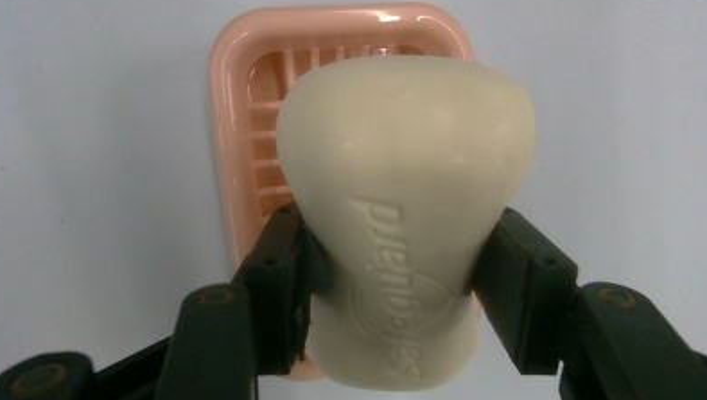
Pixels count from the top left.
(1) For this image, determine the depth of the pink slatted soap dish seen at 244,95. Report lengths in inches.
Solution: 4.8 in.
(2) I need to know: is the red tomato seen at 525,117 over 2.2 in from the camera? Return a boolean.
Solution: I can't spot any red tomato.
